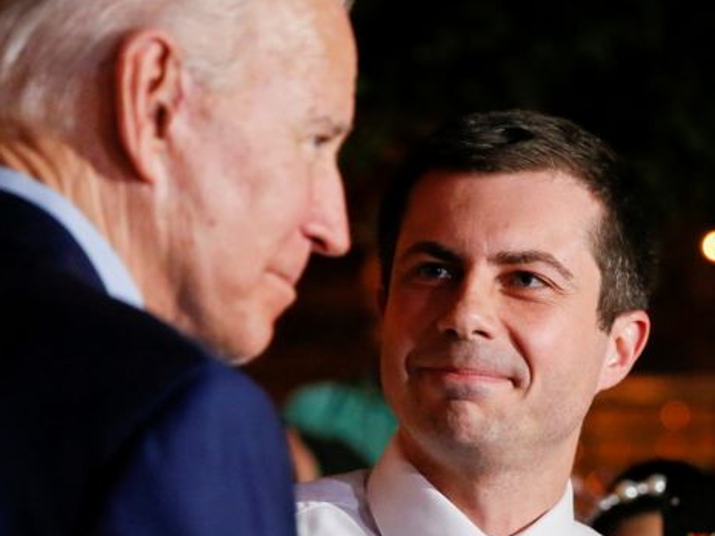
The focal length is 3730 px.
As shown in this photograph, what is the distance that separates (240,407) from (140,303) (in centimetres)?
51

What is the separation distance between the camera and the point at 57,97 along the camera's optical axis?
3.03 m

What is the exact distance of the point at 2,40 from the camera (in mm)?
3153

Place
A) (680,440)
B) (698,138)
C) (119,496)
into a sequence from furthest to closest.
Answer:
(680,440) → (698,138) → (119,496)

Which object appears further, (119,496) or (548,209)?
(548,209)

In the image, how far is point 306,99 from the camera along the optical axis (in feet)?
10.2

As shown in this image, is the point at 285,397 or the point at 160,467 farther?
the point at 285,397

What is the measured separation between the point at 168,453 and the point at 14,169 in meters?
0.59

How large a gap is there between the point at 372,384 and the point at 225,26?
25.1ft

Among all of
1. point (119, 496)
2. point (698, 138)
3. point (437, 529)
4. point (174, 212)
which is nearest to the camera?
point (119, 496)

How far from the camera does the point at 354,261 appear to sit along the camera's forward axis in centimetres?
1752

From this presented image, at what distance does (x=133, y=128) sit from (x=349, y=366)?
1491cm

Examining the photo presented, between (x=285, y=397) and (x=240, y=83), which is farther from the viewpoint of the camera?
(x=285, y=397)

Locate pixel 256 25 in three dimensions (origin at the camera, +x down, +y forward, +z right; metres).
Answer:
(-0.20, 3.04, -0.08)

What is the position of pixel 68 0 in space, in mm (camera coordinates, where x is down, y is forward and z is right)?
(-221, 3070, -238)

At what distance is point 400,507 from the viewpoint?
495cm

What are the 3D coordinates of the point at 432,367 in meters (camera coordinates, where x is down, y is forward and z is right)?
(0.13, 4.82, 0.10)

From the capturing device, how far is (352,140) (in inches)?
505

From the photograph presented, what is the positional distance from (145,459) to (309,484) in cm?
286

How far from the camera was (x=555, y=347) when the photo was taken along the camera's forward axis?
4.92 meters

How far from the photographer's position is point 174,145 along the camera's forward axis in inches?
118

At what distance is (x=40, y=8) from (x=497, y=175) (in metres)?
2.02

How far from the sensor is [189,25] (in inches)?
118
